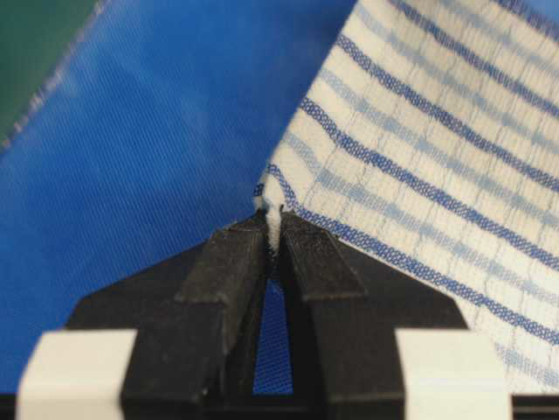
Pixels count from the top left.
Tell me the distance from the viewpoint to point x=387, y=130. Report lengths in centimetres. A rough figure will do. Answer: 19 cm
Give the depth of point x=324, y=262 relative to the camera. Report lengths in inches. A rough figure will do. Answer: 4 in
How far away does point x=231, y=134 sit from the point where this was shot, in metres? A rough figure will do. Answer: 0.20 m
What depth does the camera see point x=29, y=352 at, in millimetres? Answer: 174 mm
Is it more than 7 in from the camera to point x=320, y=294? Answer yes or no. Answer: No
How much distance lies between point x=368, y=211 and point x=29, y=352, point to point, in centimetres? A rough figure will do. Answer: 12 cm
